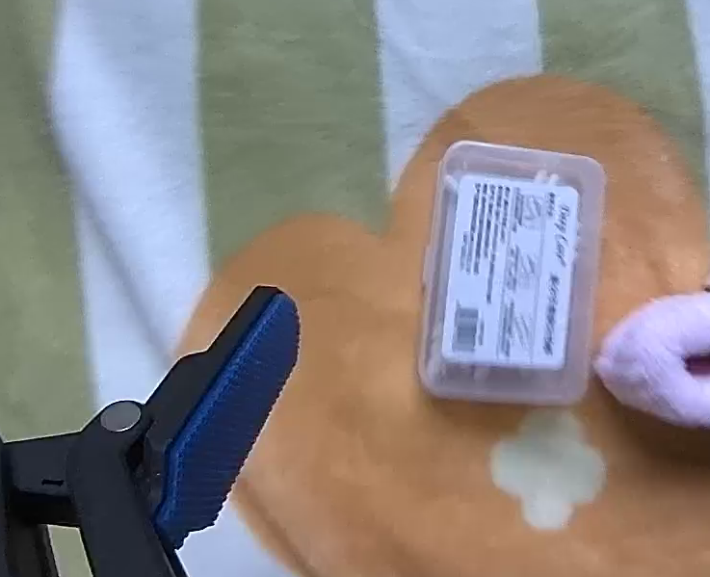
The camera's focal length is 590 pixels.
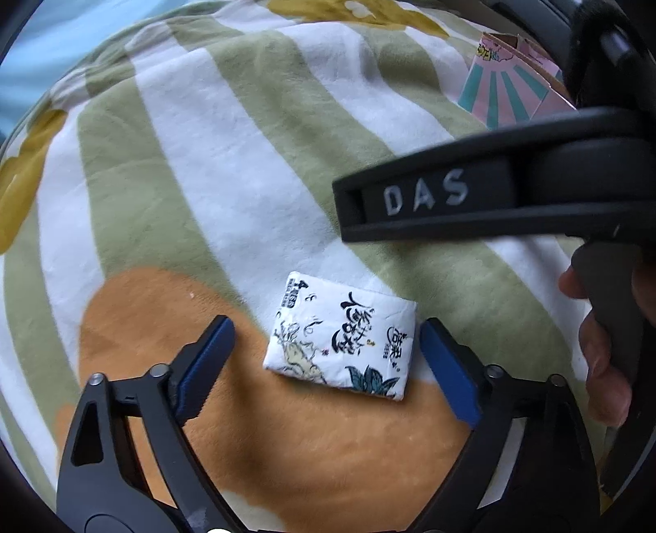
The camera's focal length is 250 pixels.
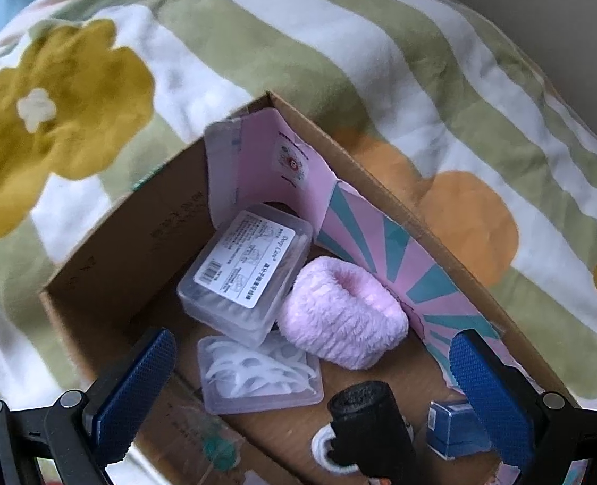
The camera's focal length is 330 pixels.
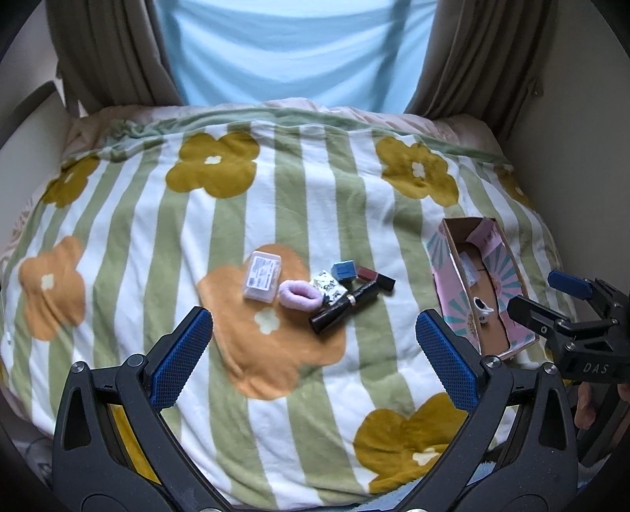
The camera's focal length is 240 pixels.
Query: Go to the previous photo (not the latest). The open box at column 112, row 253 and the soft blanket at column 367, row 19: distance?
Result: ~12.5 in
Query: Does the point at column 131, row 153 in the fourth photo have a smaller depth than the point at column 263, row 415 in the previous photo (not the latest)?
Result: Nope
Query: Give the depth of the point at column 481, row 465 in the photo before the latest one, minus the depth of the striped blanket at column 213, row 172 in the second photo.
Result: 2.2 in
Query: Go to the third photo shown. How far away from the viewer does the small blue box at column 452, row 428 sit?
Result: ~6.8 in
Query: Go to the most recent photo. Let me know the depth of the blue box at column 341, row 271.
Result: ~18.3 in
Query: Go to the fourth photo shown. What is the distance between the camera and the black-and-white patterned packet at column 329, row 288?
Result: ~17.5 in
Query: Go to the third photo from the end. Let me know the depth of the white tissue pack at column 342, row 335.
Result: ~3.9 in
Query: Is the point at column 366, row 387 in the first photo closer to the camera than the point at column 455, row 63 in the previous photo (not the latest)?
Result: Yep
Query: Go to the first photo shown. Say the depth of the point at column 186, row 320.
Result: ~8.9 in
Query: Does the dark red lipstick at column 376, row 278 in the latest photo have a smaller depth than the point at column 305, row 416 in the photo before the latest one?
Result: Nope
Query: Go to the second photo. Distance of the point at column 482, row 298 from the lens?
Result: ~4.8 in
